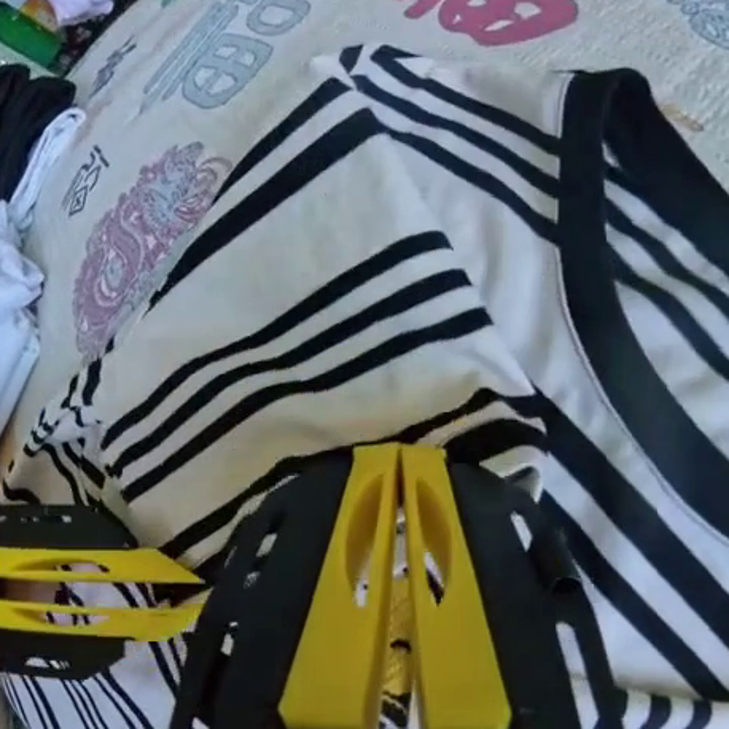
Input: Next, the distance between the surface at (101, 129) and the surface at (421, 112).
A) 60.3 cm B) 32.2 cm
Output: B)
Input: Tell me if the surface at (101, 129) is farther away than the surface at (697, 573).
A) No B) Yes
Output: B)
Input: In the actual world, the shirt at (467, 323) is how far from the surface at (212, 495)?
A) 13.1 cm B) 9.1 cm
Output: A)
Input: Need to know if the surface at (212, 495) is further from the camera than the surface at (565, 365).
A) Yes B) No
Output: A)
